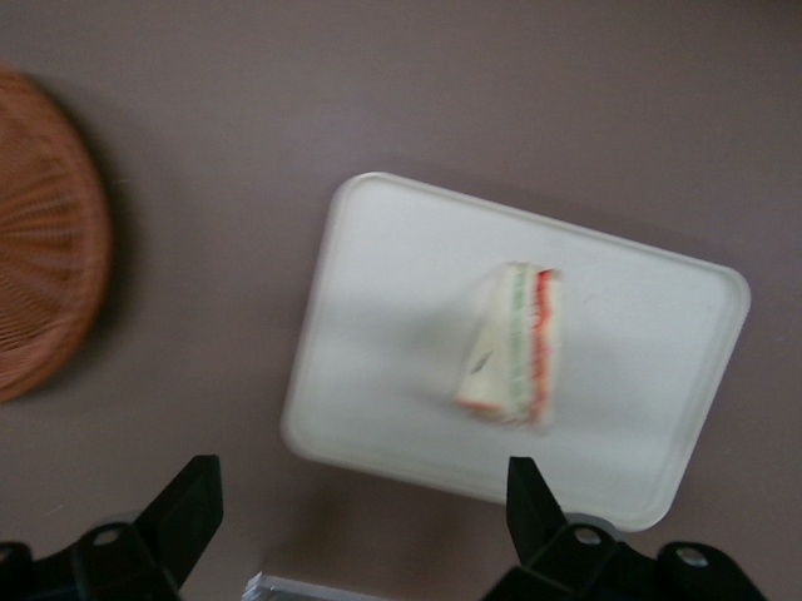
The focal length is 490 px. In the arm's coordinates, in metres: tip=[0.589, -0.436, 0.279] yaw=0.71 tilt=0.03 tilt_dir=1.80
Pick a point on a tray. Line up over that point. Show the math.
Tray: pixel (390, 314)
Spot straight below the gripper: (385, 321)
Gap right in the image: about 0.005 m
Gap up in the image: about 0.006 m
Image right, in the arm's axes = (cos(yaw), sin(yaw)) = (cos(0.71), sin(0.71)) = (0.758, 0.652)
Image up, in the arm's axes = (-sin(yaw), cos(yaw)) = (-0.652, 0.758)
Move = gap right * image right + gap up * image up = 0.005 * (0.758, 0.652) + 0.006 * (-0.652, 0.758) = (0.000, 0.008) m
New position = tip + move = (0.589, -0.436) + (0.000, 0.008) = (0.589, -0.428) m
Distance to move = sqrt(0.000^2 + 0.008^2) = 0.008 m
Lined up already (within 0.02 m)? 0.008 < 0.02, so yes
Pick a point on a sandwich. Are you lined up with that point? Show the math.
Sandwich: pixel (514, 352)
Spot straight below the gripper: (385, 321)
Gap right in the image: about 0.117 m
Gap up in the image: about -0.031 m
Image right, in the arm's axes = (cos(yaw), sin(yaw)) = (cos(0.71), sin(0.71)) = (0.758, 0.652)
Image up, in the arm's axes = (-sin(yaw), cos(yaw)) = (-0.652, 0.758)
Move = gap right * image right + gap up * image up = 0.117 * (0.758, 0.652) + (-0.031) * (-0.652, 0.758) = (0.109, 0.053) m
New position = tip + move = (0.589, -0.436) + (0.109, 0.053) = (0.698, -0.383) m
Distance to move = sqrt(0.109^2 + 0.053^2) = 0.121 m
Lined up (within 0.02 m)? 0.121 >= 0.02, so no
